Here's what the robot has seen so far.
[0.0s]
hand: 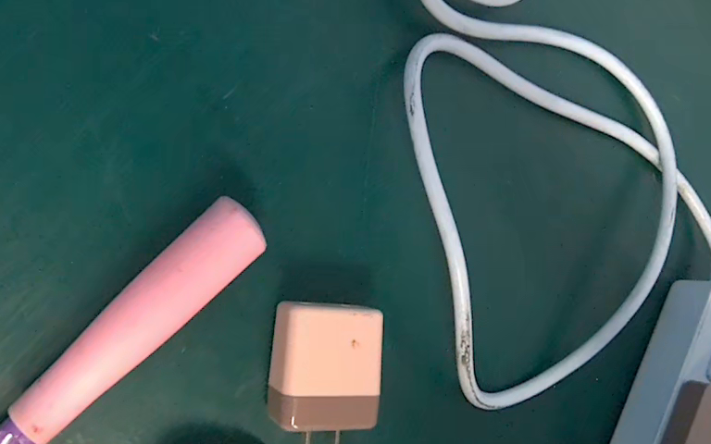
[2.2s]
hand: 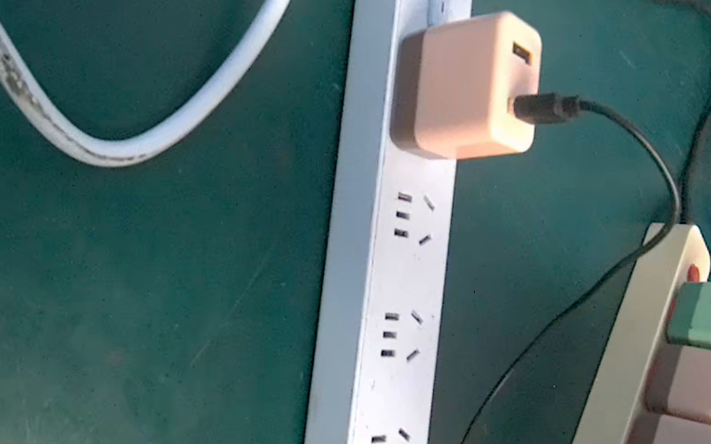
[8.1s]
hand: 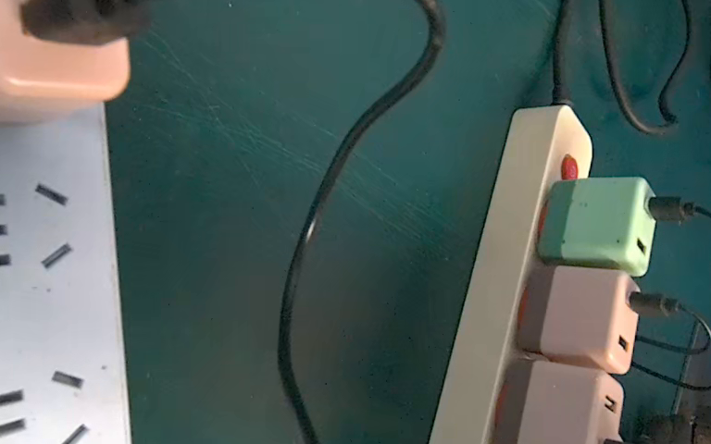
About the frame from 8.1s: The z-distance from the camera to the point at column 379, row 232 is 265mm.
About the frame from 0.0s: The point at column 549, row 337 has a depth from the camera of 312mm.
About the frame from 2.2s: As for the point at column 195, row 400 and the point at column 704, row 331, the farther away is the point at column 704, row 331.
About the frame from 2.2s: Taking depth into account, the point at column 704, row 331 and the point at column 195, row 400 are 298mm apart.
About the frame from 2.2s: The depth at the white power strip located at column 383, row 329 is 229mm.
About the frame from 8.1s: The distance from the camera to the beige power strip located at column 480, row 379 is 288mm.
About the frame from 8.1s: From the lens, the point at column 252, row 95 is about 217mm away.
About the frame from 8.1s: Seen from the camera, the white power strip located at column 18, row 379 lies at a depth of 139mm.
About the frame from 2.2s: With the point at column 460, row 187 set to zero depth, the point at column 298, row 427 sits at -59mm.
